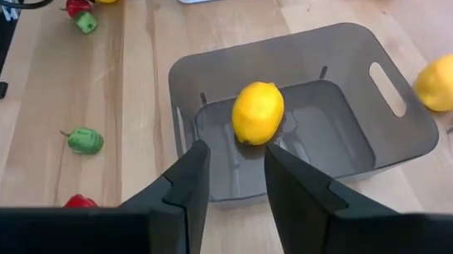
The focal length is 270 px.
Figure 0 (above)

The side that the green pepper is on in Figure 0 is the left.
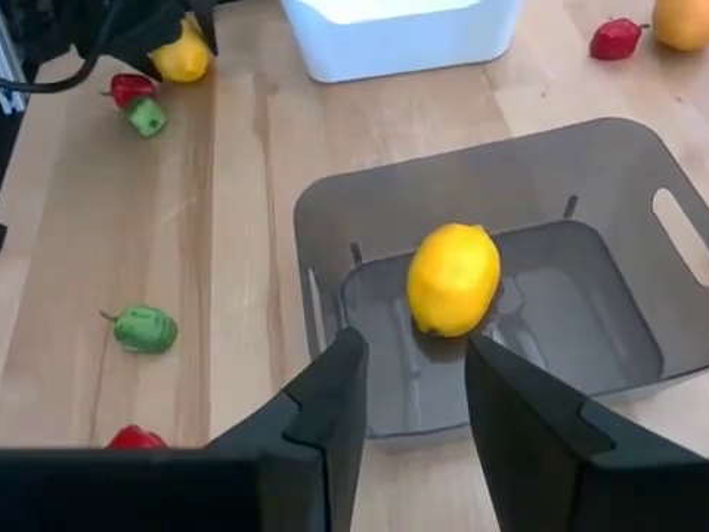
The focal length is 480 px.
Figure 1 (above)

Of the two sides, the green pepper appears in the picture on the left.
